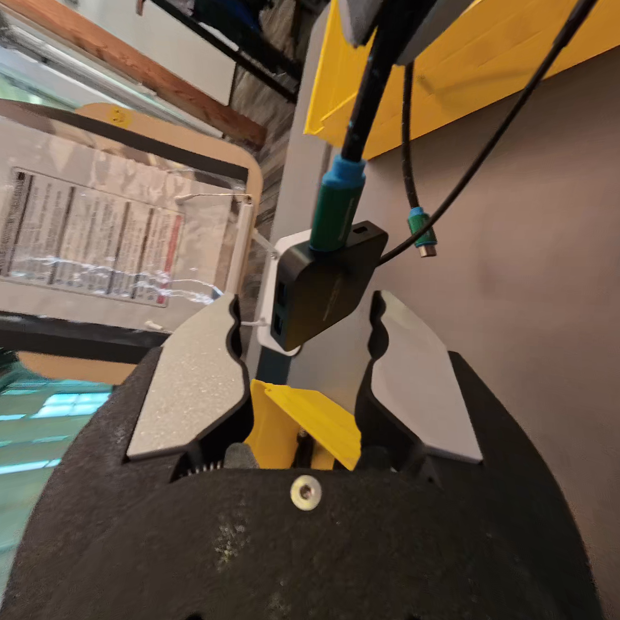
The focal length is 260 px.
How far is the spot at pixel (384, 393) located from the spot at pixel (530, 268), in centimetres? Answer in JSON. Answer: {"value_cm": 21}
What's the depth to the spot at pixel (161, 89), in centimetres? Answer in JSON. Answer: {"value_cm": 227}
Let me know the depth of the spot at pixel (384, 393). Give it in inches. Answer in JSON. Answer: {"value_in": 3}
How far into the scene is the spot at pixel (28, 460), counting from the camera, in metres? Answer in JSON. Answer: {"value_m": 3.96}
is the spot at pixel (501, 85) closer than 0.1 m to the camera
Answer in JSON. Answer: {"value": false}
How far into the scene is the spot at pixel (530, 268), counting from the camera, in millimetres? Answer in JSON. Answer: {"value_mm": 207}
